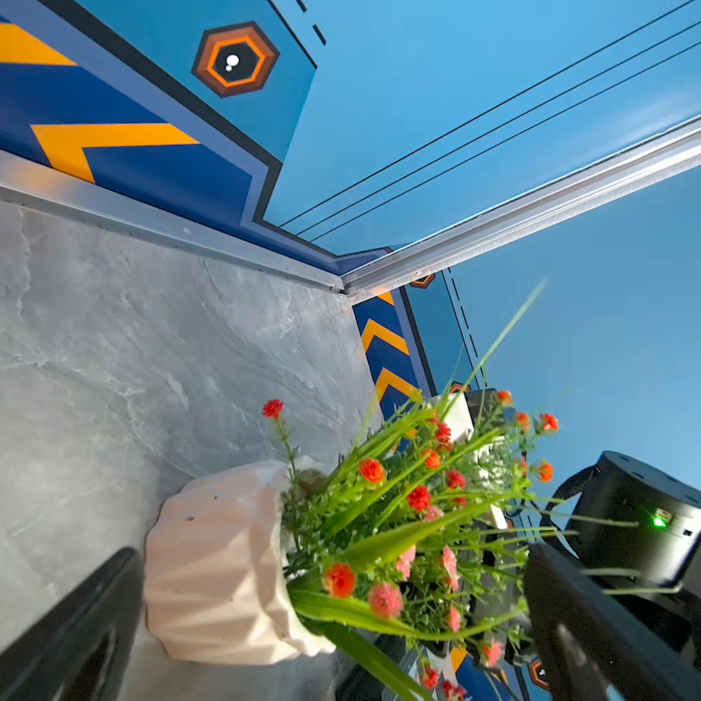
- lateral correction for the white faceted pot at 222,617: left
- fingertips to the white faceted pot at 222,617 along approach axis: 0.04 m
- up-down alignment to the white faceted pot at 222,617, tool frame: 0.09 m down
